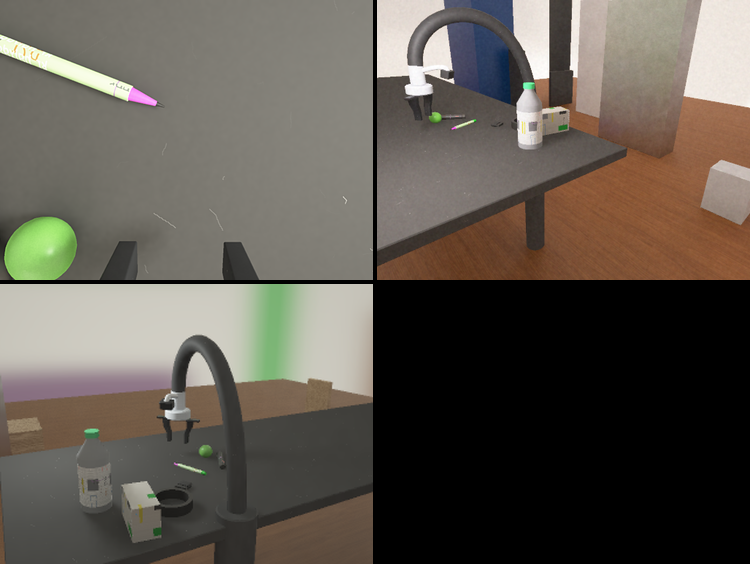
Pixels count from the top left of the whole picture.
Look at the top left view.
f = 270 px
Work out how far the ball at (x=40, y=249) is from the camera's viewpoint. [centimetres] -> About 15.2 centimetres.
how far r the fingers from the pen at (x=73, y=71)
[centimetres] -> My estimate: 12.0 centimetres.
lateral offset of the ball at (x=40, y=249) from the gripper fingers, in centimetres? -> Around 7.9 centimetres left.
